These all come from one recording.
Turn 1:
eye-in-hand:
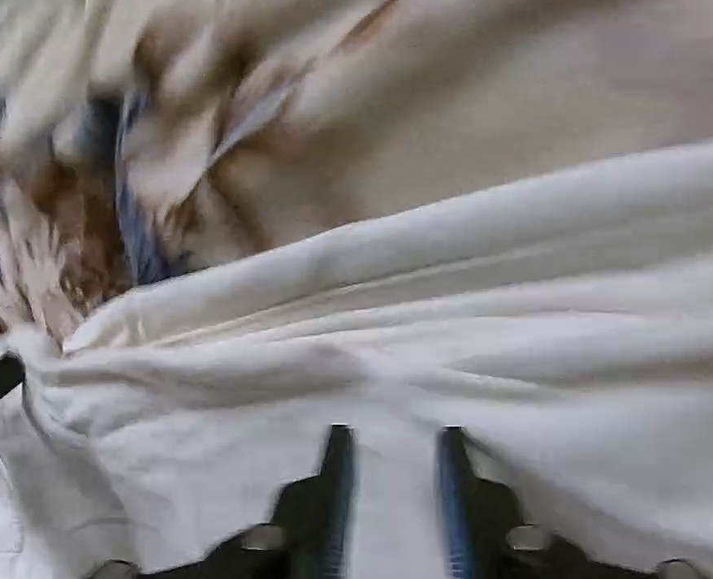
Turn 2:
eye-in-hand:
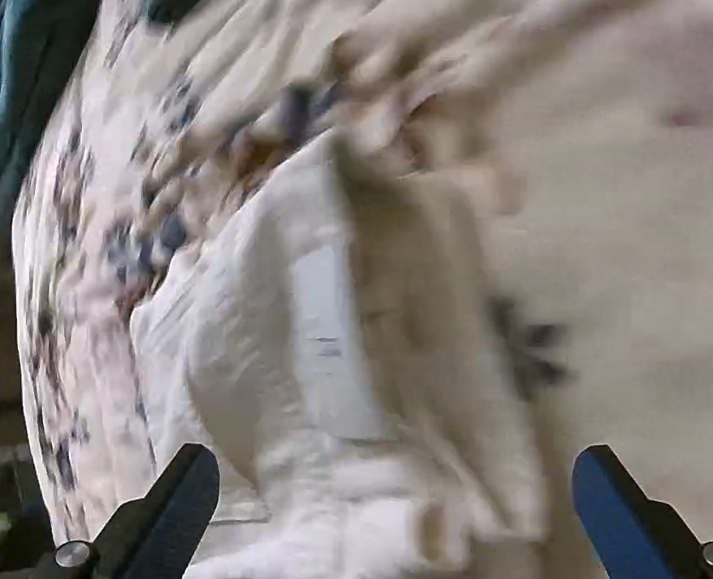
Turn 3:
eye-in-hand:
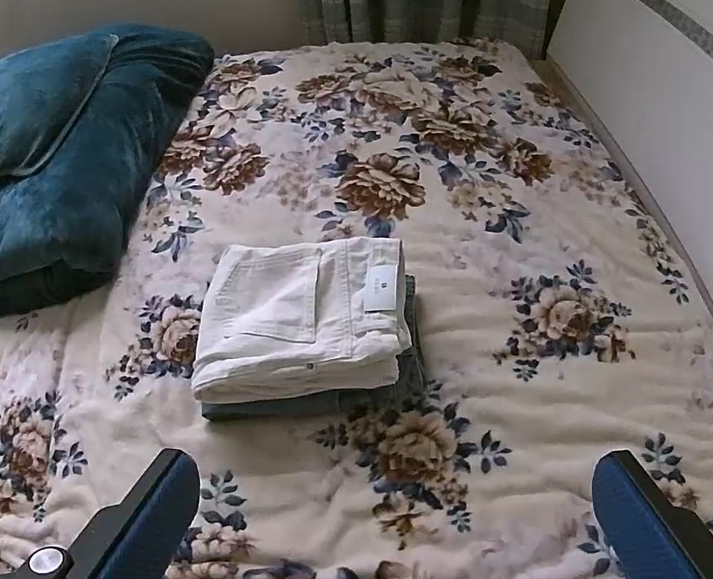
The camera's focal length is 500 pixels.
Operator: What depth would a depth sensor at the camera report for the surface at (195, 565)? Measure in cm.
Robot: 48.5 centimetres
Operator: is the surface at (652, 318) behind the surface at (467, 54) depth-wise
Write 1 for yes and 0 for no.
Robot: 0
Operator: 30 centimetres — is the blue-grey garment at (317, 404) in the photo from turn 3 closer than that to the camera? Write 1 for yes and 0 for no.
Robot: 0
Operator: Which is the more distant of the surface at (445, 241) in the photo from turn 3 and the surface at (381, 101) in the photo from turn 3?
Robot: the surface at (381, 101) in the photo from turn 3
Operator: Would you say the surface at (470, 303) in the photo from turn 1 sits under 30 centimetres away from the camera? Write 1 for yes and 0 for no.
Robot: 1
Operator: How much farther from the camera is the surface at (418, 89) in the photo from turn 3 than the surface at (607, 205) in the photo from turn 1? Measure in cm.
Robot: 94.3 centimetres
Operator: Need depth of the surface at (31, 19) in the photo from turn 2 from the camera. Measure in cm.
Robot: 52.6 centimetres
